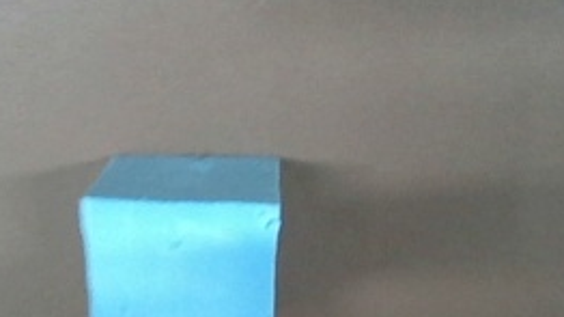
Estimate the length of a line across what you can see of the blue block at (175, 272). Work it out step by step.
True size ≈ 5.7 cm
Edge pixels: (87, 272), (276, 272)
Size in pixels = 276 - 87 = 189 px
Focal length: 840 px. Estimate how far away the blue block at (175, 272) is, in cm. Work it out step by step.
Depth = focal length * true size / size in pixels = 840 * 5.7 / 189 = 25.3 cm
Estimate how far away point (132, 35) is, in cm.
29.1
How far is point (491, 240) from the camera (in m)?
0.308
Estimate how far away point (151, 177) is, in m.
0.273
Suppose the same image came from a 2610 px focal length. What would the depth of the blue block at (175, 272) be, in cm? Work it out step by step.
Depth = focal length * true size / size in pixels = 2610 * 5.7 / 189 = 78.7 cm
